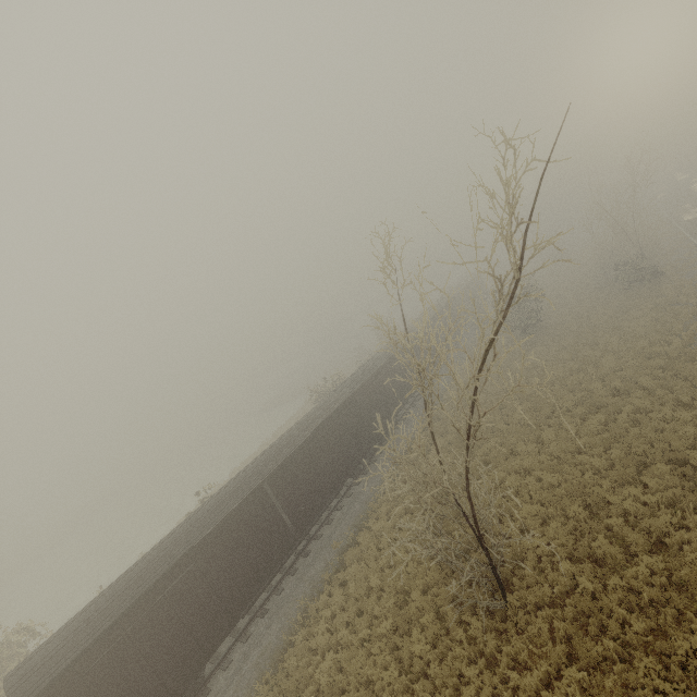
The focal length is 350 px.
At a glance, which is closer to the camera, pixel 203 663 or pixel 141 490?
pixel 203 663

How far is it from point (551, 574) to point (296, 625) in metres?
10.0

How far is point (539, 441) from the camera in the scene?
17.5 meters

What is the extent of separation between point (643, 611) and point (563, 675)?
271 centimetres

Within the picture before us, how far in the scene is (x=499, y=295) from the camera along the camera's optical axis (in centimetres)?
703

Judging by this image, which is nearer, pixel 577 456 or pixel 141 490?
pixel 577 456

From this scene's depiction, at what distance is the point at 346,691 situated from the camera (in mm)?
11148

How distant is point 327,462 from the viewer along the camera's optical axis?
19547 mm

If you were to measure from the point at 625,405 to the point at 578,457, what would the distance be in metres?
4.30

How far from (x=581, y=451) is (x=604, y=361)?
313 inches

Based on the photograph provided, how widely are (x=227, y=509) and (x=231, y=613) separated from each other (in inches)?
150

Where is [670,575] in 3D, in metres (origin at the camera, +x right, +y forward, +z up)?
(8.85, 9.59, -6.25)

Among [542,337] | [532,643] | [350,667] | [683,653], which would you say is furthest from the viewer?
[542,337]

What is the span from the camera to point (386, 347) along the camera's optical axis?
30203 millimetres

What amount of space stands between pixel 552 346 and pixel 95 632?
29.7m

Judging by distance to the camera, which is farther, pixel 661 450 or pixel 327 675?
pixel 661 450

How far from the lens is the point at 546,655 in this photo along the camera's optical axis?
9.36 meters

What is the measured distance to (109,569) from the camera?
3297 centimetres

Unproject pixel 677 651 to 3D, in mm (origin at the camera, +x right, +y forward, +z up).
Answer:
(7278, 7699, -6701)

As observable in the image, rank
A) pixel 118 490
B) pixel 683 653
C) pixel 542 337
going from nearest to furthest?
pixel 683 653
pixel 542 337
pixel 118 490

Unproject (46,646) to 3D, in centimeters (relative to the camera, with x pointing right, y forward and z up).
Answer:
(-992, 1144, -978)
